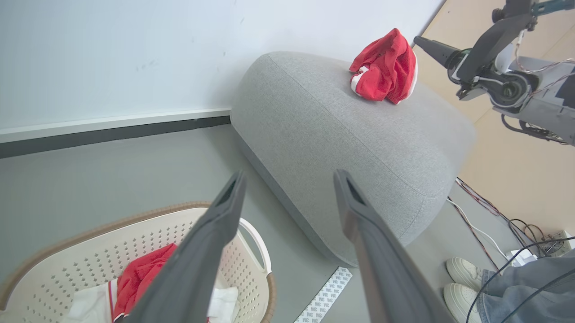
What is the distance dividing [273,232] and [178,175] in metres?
0.293

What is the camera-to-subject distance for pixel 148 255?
38.4 cm

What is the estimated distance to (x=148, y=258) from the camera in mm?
385

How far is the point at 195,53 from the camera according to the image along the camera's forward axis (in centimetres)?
54.9

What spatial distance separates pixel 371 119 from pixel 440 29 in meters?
1.212

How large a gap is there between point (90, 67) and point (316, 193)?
540mm

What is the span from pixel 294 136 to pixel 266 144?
9.4cm

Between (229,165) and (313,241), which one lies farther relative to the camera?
(229,165)

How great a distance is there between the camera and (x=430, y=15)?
3.998 ft

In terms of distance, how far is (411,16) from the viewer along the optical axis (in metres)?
1.101

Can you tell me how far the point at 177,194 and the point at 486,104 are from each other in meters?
1.507

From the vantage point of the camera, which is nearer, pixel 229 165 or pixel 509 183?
pixel 229 165

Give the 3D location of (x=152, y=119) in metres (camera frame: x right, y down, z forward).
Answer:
(-0.374, -0.143, 0.589)

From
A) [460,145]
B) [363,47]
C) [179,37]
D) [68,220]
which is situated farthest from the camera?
[363,47]

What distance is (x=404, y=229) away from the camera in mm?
413

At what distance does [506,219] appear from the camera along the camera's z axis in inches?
45.46

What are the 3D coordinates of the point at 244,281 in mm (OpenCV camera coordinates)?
(-82, 207, 404)

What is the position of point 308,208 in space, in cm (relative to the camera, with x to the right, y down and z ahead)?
(4.7, 8.7, 50.9)

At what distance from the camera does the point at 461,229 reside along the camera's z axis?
3.073 feet

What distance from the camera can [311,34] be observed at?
756 mm

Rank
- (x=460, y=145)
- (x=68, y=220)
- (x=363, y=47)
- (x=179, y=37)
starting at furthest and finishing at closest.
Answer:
(x=363, y=47) → (x=460, y=145) → (x=179, y=37) → (x=68, y=220)

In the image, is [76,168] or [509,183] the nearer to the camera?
[76,168]

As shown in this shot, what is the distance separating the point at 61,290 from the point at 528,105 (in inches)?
27.58
